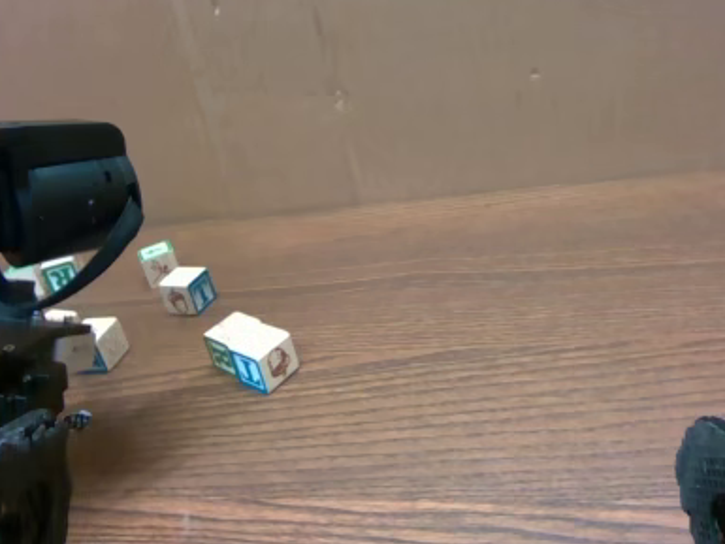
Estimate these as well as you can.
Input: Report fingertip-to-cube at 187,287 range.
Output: 44.2 centimeters, roughly.
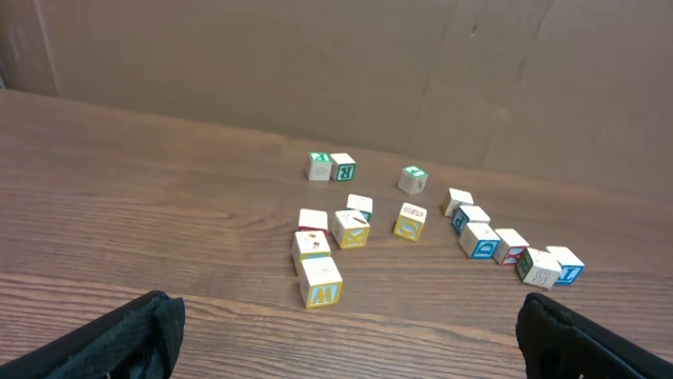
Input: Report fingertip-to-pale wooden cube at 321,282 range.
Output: 19.9 centimeters, roughly.
